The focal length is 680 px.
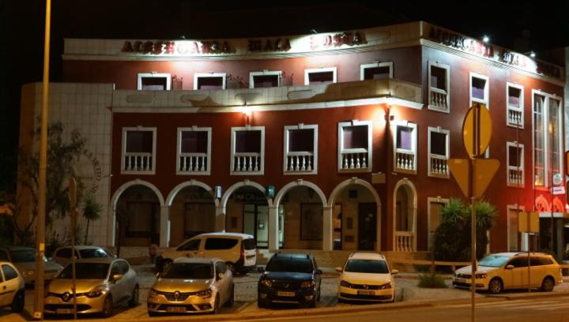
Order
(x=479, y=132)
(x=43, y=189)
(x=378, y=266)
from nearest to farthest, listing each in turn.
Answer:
(x=479, y=132), (x=43, y=189), (x=378, y=266)

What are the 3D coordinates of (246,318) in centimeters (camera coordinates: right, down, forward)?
(-98, 411, 1778)

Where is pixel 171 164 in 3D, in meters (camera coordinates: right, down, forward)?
(-5.71, 0.18, 34.53)

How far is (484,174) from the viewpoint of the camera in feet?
27.6

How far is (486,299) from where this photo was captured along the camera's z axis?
22.6m

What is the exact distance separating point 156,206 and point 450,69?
16.8m

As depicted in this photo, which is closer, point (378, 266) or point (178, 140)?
point (378, 266)

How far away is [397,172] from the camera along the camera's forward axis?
102ft

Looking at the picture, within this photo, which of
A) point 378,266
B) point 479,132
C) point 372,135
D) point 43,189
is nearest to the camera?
point 479,132

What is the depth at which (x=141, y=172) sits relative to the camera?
34.7 m

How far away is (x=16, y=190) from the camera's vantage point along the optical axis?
3366 cm

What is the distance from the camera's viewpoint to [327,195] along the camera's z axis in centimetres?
3234

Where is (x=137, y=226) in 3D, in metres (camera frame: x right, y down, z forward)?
(-7.85, 3.51, 36.28)

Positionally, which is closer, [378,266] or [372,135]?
[378,266]

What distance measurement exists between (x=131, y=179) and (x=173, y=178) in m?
2.14

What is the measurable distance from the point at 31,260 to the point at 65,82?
13.8 meters

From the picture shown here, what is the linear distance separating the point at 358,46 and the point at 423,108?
4.60m

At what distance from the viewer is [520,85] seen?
120ft

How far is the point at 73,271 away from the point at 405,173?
19.0 m

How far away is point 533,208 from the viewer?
36.7 metres

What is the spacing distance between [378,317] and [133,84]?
23528 millimetres

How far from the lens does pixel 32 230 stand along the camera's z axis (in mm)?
32438

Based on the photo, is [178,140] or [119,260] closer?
[119,260]
